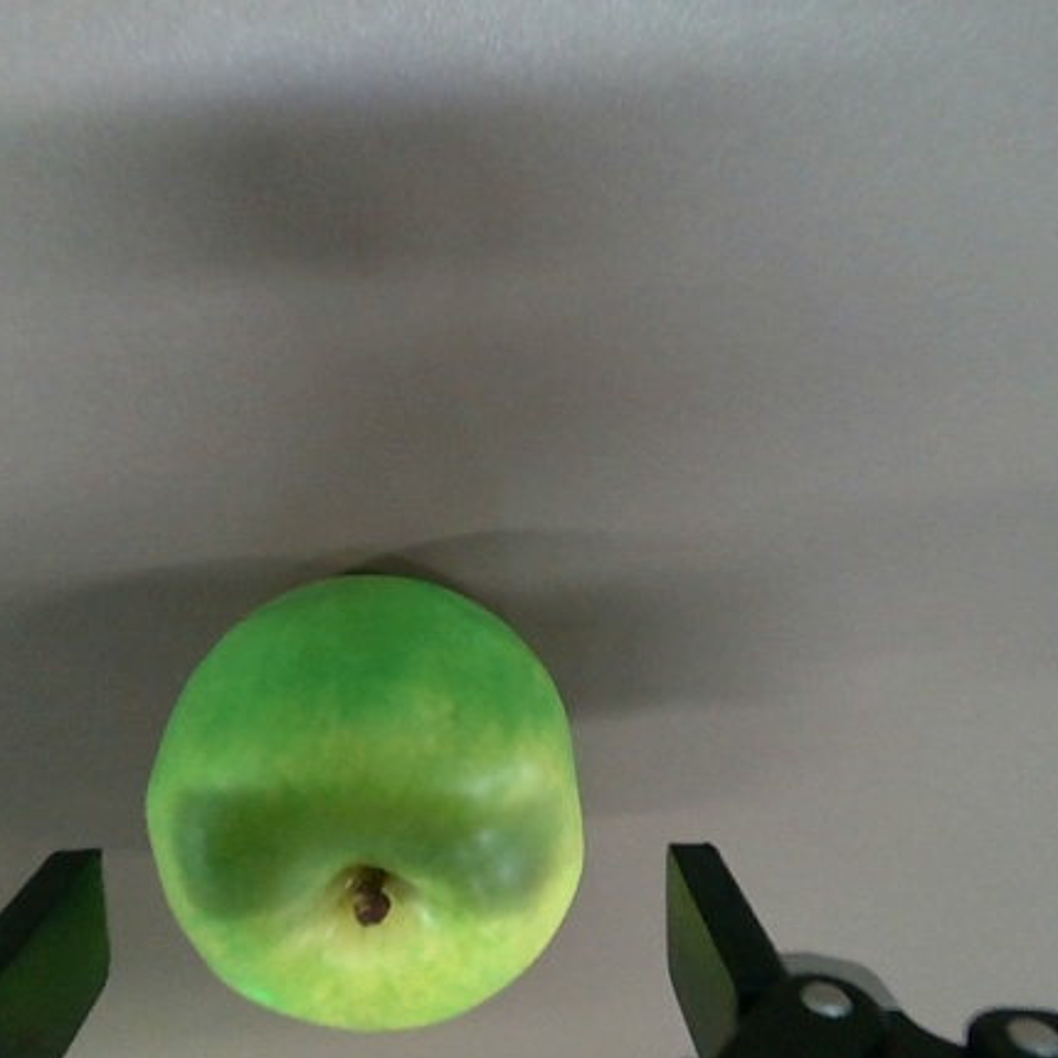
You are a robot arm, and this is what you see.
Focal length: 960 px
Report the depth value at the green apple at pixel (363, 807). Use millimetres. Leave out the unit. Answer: 154
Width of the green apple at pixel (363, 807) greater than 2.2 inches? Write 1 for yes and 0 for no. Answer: 1
